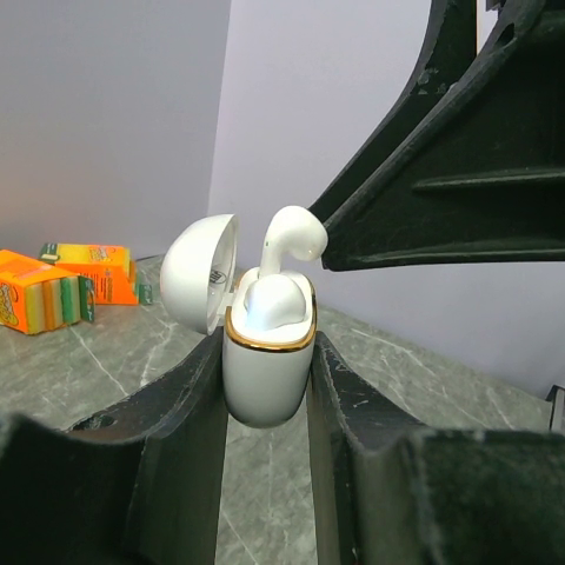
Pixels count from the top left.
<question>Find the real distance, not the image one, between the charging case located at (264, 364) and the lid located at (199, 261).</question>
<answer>31 millimeters</answer>
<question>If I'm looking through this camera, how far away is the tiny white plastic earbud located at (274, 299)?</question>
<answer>109 millimeters</answer>
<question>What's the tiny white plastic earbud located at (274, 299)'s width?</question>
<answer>14 millimeters</answer>
